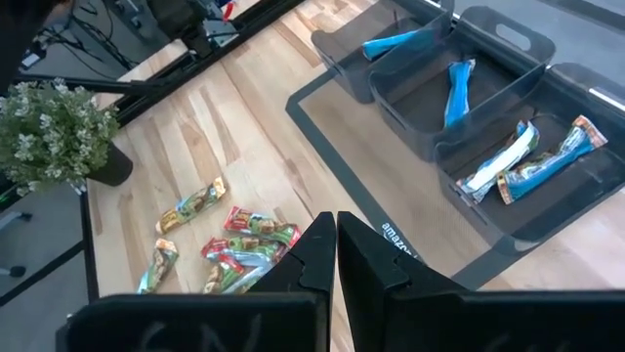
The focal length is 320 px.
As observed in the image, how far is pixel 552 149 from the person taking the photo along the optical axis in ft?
1.249

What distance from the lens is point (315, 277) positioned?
0.064m

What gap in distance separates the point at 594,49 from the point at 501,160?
1327 millimetres

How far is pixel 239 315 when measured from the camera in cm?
3.4

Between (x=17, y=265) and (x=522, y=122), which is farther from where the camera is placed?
(x=17, y=265)

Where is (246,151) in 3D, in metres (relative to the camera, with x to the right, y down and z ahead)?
(-0.111, -0.039, 0.557)

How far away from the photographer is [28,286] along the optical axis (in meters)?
1.743

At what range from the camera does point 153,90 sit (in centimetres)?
69.7

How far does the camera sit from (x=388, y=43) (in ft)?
1.723

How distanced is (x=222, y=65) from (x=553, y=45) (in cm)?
59.0

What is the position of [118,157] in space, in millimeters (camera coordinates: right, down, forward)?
(-365, -30, 601)

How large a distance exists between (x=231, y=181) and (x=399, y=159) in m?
0.274

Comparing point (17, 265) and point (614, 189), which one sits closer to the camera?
point (614, 189)

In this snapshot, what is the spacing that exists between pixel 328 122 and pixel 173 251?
321 mm

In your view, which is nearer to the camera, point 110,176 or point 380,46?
point 380,46

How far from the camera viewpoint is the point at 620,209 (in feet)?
1.120

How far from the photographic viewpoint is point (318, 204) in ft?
1.517
